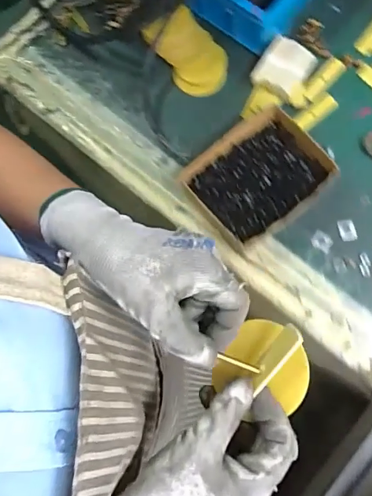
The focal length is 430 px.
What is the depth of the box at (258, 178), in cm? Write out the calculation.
Endpoints: (208, 219), (310, 135)
Actual span ≈ 17.7 cm
Span in pixels = √((310 - 208)² + (219 - 135)²) = 132 px
Depth = focal length × actual span / span in pixels = 430 × 17.7 / 132 = 57.7 cm
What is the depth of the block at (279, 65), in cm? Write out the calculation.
Endpoints: (286, 36), (254, 84)
Actual span ≈ 8.3 cm
Span in pixels = √((286 - 254)² + (84 - 36)²) = 58 px
Depth = focal length × actual span / span in pixels = 430 × 8.3 / 58 = 61.5 cm
